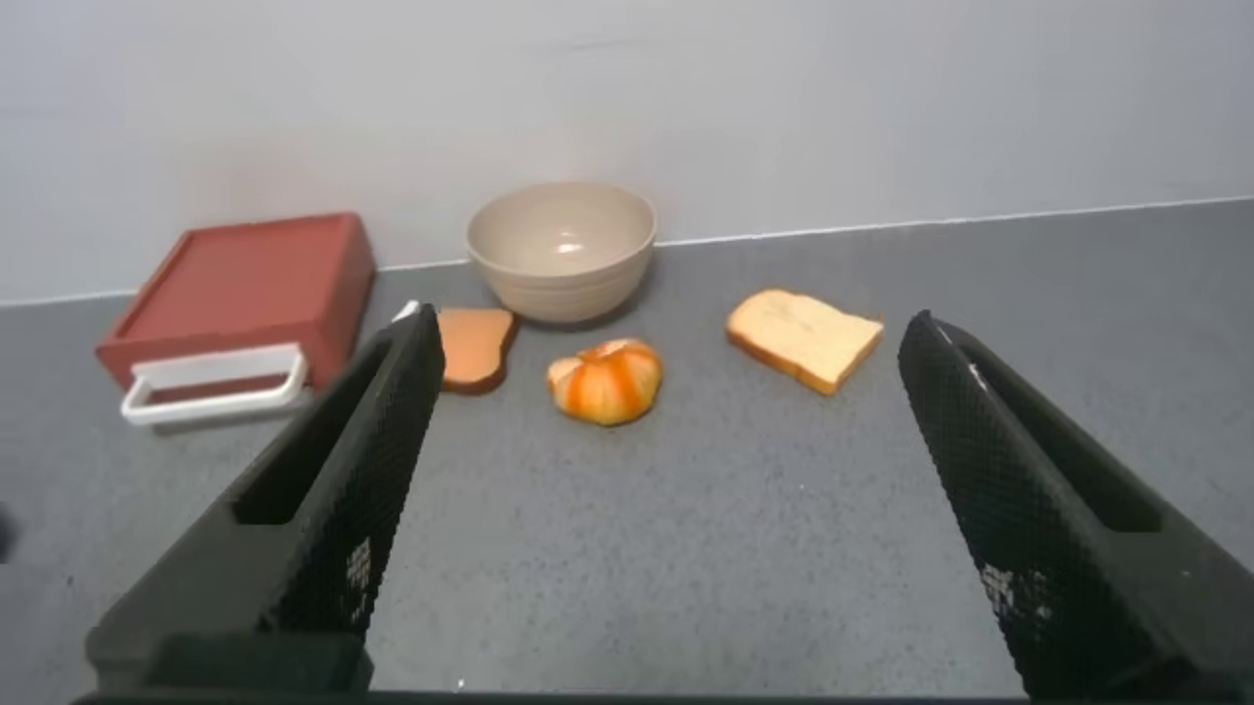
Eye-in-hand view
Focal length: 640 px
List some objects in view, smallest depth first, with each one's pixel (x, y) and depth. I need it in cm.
orange pumpkin bread: [614, 382]; 55.2 cm
bread slice: [808, 339]; 61.1 cm
bread slice: [477, 343]; 62.7 cm
red box: [306, 282]; 63.1 cm
beige bowl: [569, 251]; 74.0 cm

